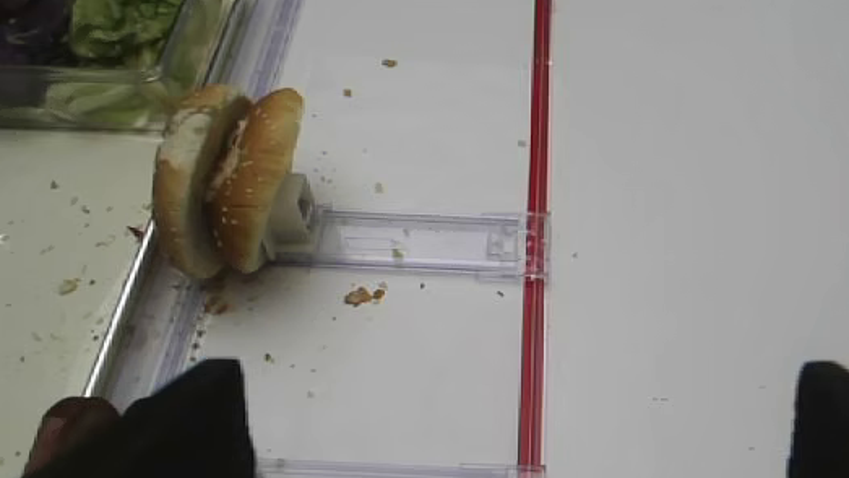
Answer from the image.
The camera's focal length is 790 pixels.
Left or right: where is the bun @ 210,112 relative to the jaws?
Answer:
left
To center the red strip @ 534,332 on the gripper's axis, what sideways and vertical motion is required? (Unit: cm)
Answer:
right: 0.7; down: 12.1
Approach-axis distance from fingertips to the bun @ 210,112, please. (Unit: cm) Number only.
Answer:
22.7
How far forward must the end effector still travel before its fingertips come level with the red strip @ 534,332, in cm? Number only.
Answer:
22.6
